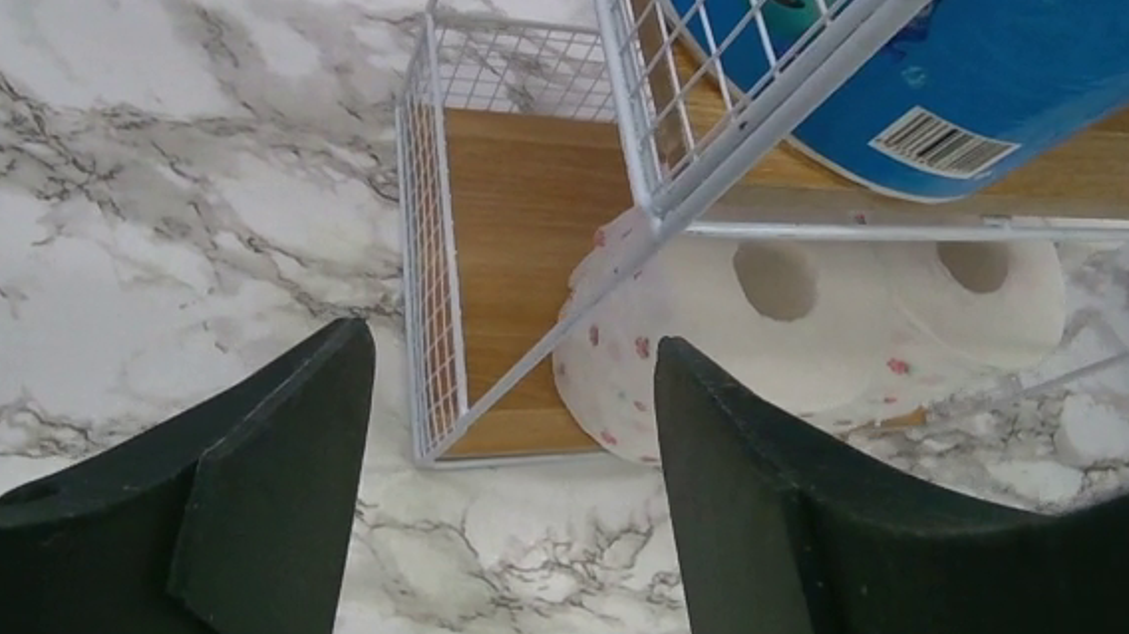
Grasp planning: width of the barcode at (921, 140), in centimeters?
1.1 centimeters
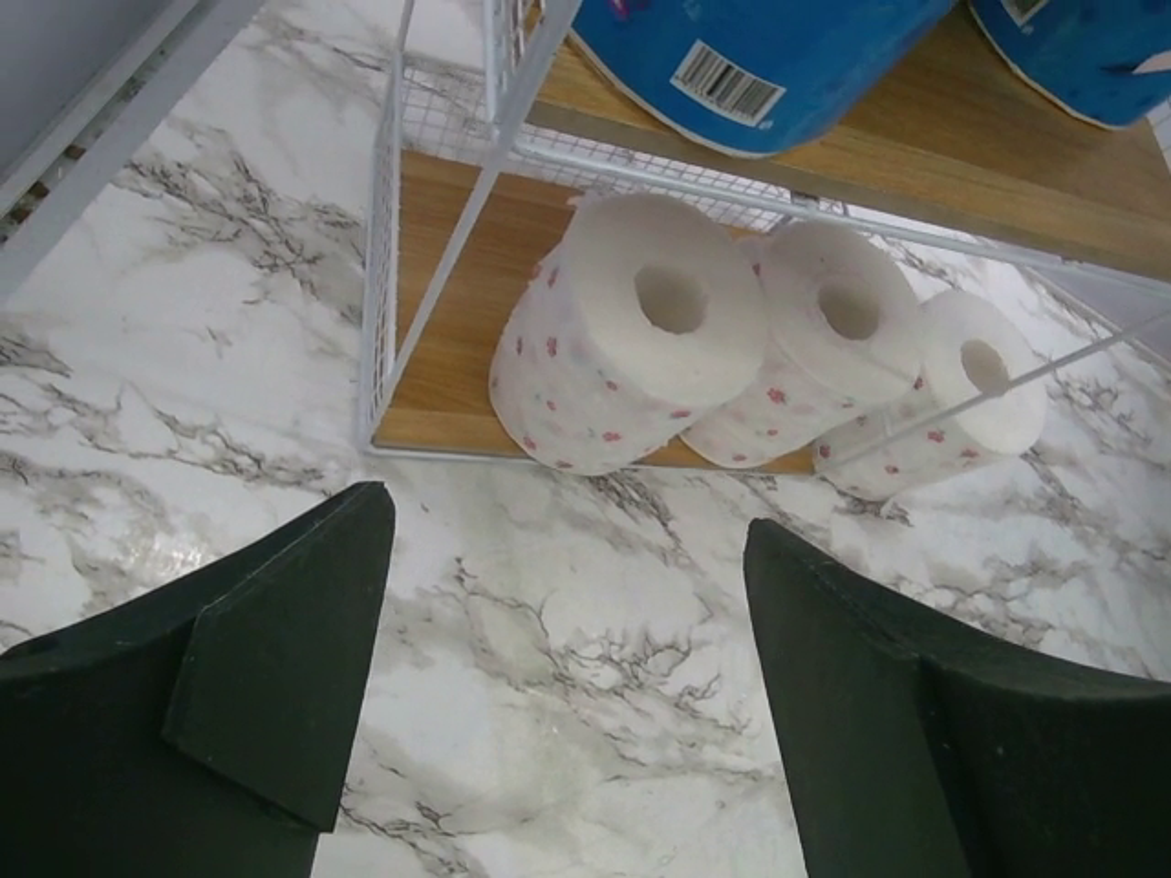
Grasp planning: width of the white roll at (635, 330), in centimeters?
10.7 centimeters
